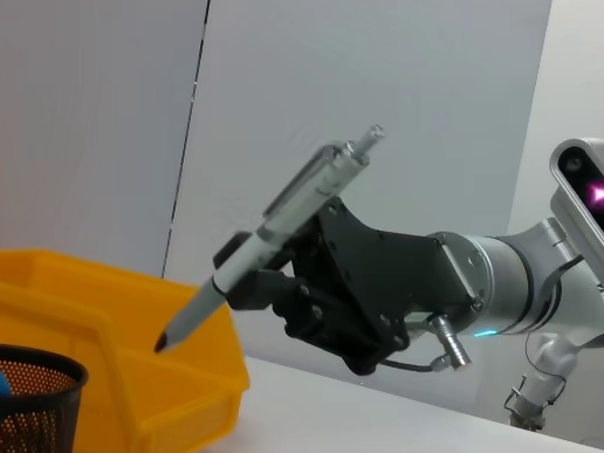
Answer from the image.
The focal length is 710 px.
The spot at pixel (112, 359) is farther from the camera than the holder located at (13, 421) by 4 inches.
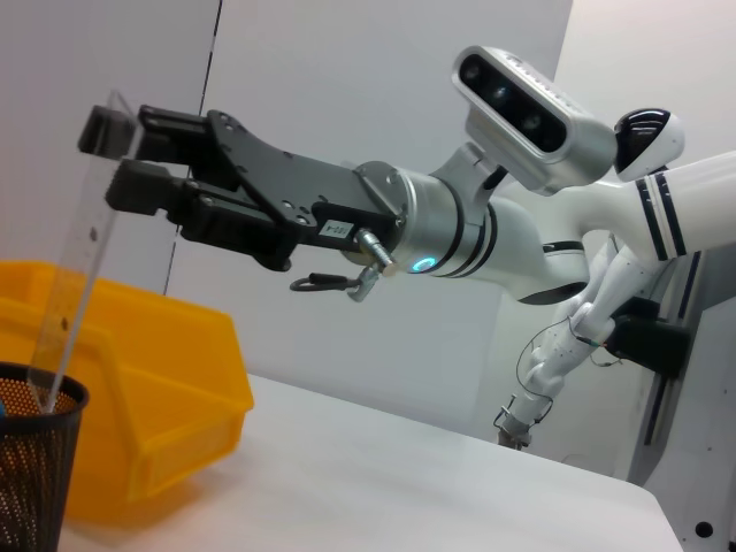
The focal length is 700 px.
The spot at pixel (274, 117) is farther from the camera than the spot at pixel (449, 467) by 7 inches.
